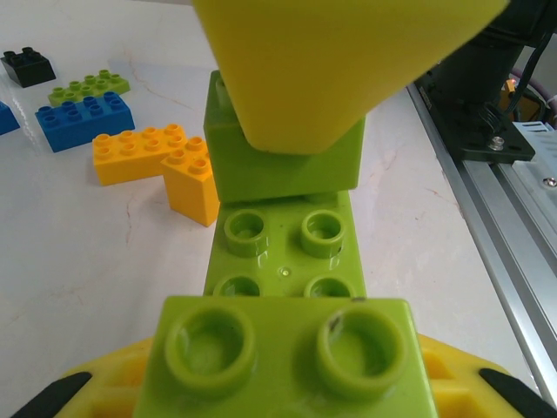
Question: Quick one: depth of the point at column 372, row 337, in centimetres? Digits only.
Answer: 5

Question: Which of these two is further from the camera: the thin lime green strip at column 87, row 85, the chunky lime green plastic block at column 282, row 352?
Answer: thin lime green strip

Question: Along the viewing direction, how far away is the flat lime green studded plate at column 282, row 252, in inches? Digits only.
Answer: 3

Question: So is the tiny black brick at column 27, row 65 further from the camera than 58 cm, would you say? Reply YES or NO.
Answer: NO

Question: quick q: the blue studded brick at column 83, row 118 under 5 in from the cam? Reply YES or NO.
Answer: NO

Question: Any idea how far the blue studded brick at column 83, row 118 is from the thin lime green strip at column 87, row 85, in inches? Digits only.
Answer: 3

